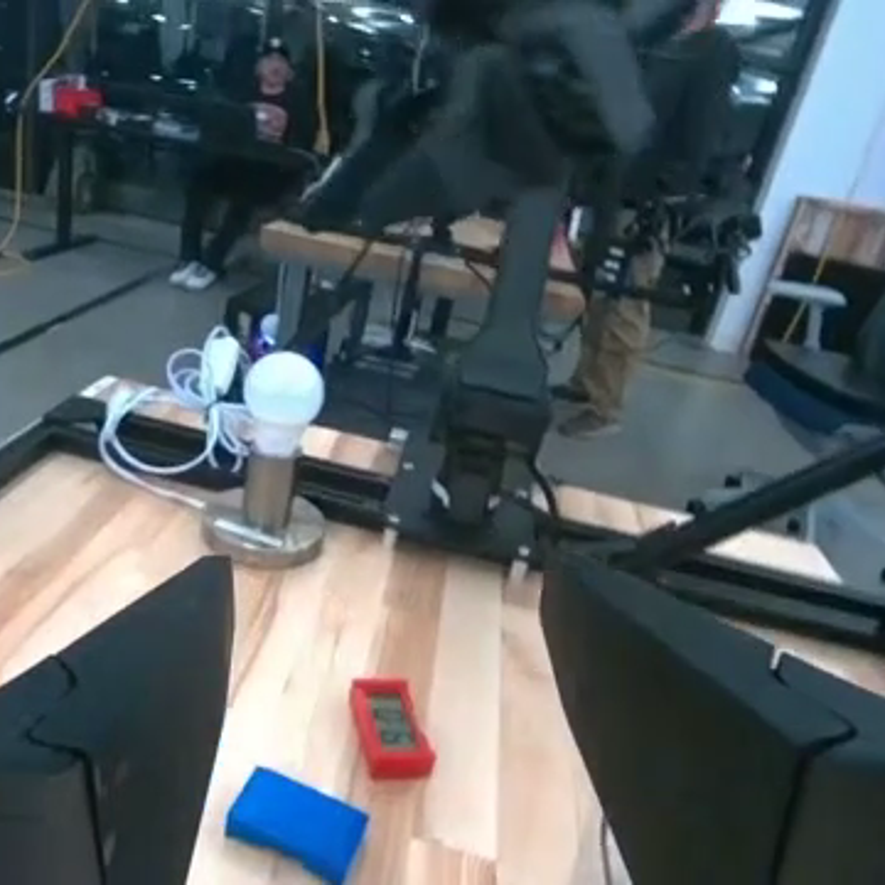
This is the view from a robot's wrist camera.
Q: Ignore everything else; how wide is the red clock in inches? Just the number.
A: 1.4
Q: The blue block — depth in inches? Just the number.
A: 15.0
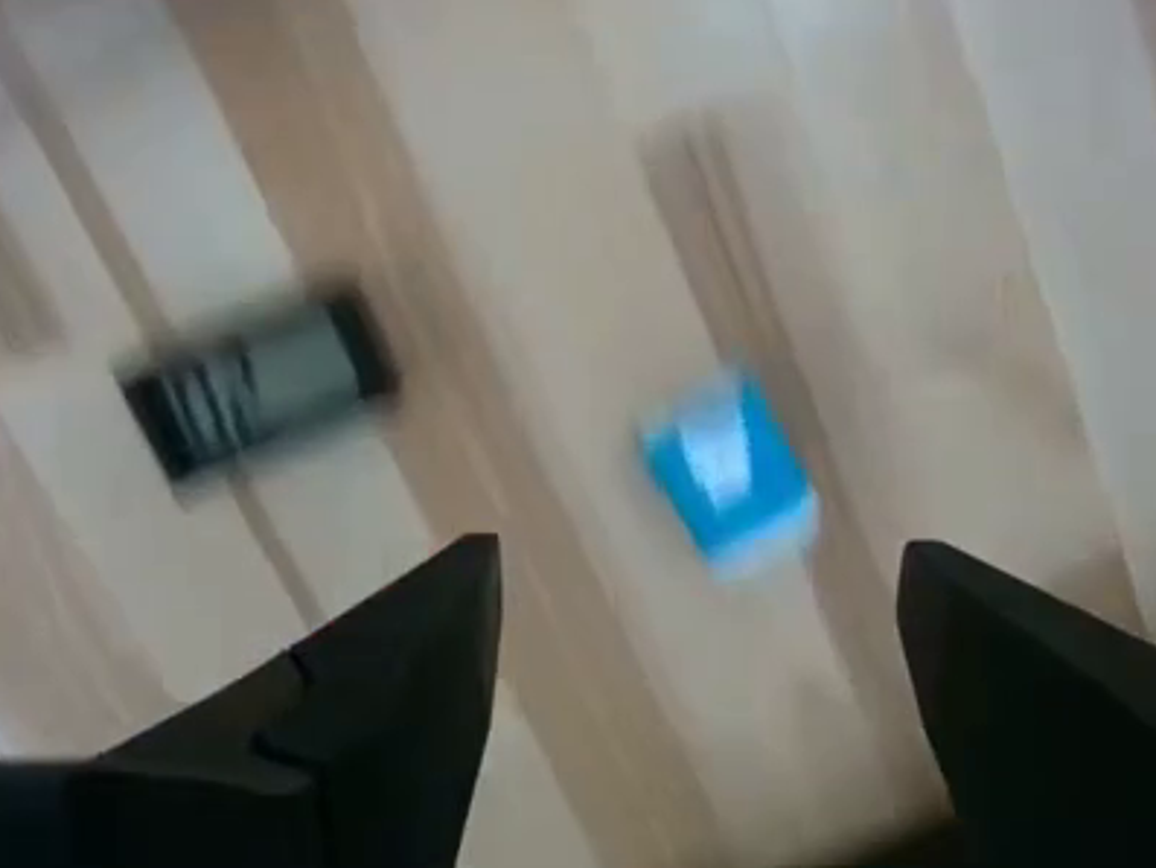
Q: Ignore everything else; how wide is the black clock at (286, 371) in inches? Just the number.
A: 1.2
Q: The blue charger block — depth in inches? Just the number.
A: 8.9
